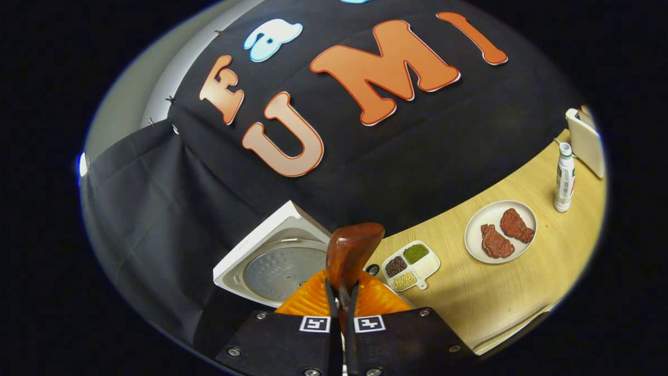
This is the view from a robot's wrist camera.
> The spot at <352, 249> and the spot at <277, 266>: which of them is farther from the lens?
The spot at <277, 266> is further.
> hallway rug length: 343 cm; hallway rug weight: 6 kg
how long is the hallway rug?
343 cm
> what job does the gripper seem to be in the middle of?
it seems to be holding a reddish-brown handled item as part of some food prep or cooking task.
> distance from camera to the point at <196, 200>?
Around 29 in.
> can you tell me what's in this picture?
it's a fisheye view of a gripper holding a glossy reddish-brown object over a light wood table with a plate of two brown meat-like pieces, a small divided dish, a bottle and a white container with a round metal-looking base, in front of a black cloth with big colorful letters.
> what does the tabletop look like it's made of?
it looks like it's made of light-colored wood.
